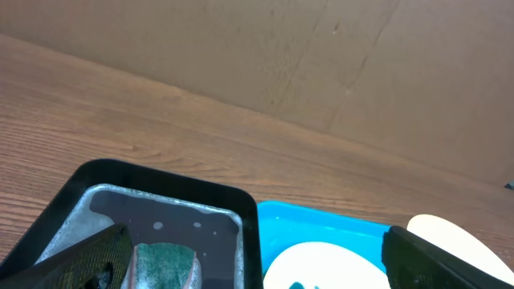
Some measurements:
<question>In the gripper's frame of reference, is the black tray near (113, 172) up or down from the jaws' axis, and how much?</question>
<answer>down 7.5 cm</answer>
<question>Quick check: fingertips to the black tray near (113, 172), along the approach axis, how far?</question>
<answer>16.5 cm</answer>
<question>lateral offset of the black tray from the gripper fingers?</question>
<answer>left 15.4 cm</answer>
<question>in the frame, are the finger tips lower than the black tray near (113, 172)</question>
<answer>yes</answer>
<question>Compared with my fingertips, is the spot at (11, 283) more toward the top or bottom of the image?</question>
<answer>bottom</answer>
